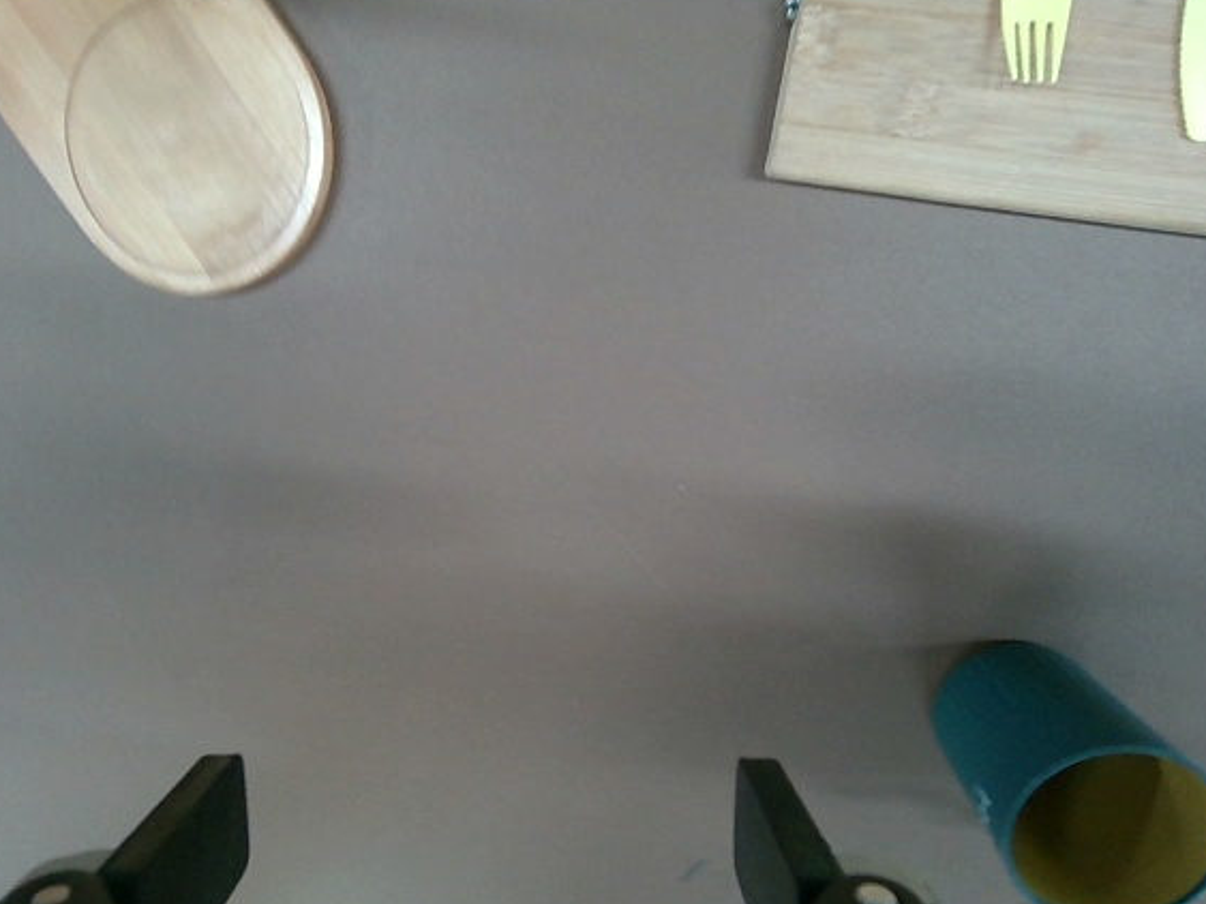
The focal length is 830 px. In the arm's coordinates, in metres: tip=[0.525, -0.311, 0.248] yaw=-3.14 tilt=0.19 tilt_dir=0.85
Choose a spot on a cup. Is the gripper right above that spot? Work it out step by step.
Cup: pixel (1138, 797)
Going straight down, the gripper lands at: (585, 499)
Offset right in the image ~ 0.245 m
Offset up in the image ~ -0.118 m
Image right, in the arm's axes = (cos(yaw), sin(yaw)) = (cos(-3.14), sin(-3.14)) = (-1.000, -0.002)
Image up, in the arm's axes = (-sin(yaw), cos(yaw)) = (0.002, -1.000)
Move = offset right * image right + offset up * image up = 0.245 * (-1.000, -0.002) + (-0.118) * (0.002, -1.000) = (-0.245, 0.118) m
Goal = tip + move = (0.525, -0.311) + (-0.245, 0.118) = (0.280, -0.193) m
Length of the move = sqrt((-0.245)**2 + 0.118**2) = 0.272 m
Lined up (within 0.02 m)? 0.272 >= 0.02, so no
